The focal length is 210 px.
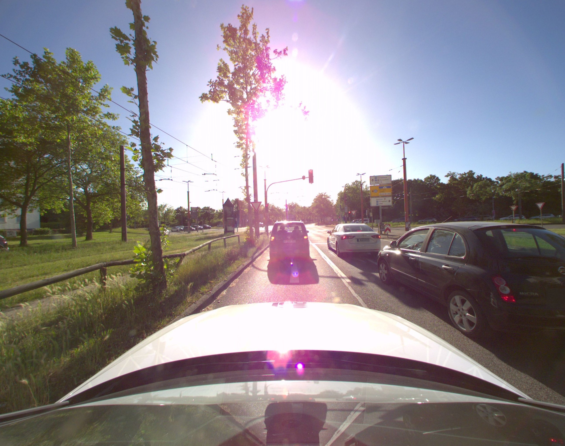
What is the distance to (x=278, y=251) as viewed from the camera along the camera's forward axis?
859 centimetres

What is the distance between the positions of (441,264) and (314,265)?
4.53 metres

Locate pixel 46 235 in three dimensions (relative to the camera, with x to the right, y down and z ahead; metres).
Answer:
(-38.63, 2.18, 34.08)

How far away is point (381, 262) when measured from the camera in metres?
5.46

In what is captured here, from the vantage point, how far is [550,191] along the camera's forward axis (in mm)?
48487

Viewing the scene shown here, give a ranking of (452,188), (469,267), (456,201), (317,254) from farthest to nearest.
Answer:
1. (452,188)
2. (456,201)
3. (317,254)
4. (469,267)

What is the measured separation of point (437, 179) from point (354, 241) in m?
72.6

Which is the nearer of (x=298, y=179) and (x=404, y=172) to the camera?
(x=298, y=179)

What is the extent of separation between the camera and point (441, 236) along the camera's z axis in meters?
3.66

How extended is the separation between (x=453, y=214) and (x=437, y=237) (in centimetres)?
7217

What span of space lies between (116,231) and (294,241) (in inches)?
2281

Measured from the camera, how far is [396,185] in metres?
64.7

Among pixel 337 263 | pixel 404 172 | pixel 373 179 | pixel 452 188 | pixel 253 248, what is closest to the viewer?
pixel 337 263

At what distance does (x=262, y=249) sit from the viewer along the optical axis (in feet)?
36.6

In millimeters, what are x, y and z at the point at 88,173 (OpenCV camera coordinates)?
(-27463, -6672, 29280)

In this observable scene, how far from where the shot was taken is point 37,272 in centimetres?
681

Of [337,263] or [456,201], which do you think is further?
[456,201]

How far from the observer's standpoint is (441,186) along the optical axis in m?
63.1

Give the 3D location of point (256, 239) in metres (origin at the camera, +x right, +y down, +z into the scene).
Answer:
(-1.99, 1.18, 14.16)

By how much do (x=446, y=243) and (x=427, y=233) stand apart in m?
0.33

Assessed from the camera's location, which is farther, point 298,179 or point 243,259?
point 298,179

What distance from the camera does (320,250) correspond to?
37.3 feet

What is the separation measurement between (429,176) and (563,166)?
39.5 m
